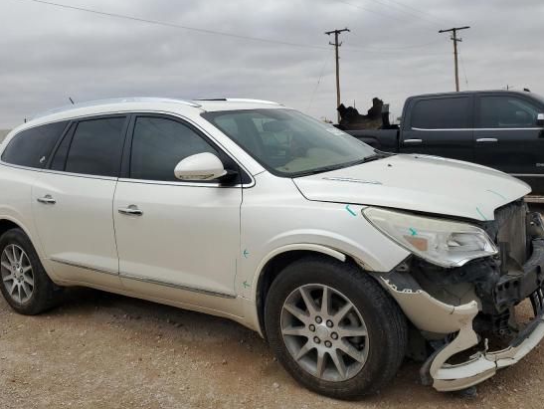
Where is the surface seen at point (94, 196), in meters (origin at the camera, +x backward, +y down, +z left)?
(-4.08, -0.06, 1.31)

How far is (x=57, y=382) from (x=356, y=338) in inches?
79.2

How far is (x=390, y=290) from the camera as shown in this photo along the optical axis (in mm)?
2846

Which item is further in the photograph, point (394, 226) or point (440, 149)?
point (440, 149)

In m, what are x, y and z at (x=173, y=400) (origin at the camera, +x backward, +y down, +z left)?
(-3.31, 1.17, 0.59)

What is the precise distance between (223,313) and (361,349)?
0.99 metres

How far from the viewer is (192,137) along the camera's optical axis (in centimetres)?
374

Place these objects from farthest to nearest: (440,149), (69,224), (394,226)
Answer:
1. (440,149)
2. (69,224)
3. (394,226)

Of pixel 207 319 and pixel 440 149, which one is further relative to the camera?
pixel 440 149

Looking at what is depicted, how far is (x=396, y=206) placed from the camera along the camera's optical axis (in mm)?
2941

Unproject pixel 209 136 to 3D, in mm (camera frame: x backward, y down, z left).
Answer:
(-3636, -445, 413)

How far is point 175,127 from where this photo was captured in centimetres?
385

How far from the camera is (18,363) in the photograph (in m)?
3.95

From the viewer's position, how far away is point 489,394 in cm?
312

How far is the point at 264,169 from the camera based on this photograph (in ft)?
11.2

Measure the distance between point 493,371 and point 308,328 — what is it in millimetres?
1007

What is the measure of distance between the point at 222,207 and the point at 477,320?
1.60 metres

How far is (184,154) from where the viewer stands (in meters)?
3.76

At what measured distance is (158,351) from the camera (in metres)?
4.01

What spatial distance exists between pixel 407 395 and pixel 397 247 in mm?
953

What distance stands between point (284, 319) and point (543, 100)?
6.87 metres

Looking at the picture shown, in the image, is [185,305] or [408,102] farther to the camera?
[408,102]

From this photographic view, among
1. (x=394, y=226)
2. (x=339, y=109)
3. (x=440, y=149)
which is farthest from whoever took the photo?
(x=339, y=109)
